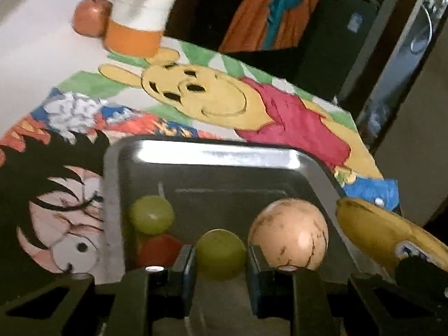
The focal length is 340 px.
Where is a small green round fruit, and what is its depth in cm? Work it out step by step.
Position in the image: (221, 252)
Edges: (220, 229), (220, 280)
Apparent size = 280 - 229 = 51 px
True size ≈ 2.3 cm
Depth = focal length * true size / apparent size = 340 * 2.3 / 51 = 15.3 cm
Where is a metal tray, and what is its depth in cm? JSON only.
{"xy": [208, 153], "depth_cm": 29.9}
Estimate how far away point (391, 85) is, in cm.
216.8
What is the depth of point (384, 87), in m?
2.17
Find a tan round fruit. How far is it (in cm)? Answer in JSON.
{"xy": [288, 233], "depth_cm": 20.1}
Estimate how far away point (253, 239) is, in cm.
21.7
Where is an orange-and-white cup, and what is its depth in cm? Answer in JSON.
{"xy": [139, 24], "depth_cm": 40.5}
